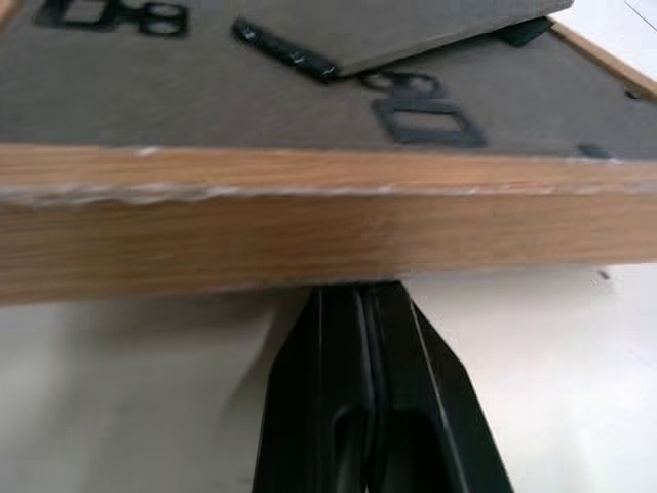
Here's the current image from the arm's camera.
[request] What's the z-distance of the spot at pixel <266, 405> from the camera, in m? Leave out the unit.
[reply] 0.063
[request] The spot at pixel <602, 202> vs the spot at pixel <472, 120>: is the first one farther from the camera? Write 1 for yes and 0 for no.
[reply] 0
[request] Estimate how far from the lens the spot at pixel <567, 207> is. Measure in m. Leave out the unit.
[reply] 0.070
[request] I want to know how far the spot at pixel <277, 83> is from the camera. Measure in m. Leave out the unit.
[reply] 0.094
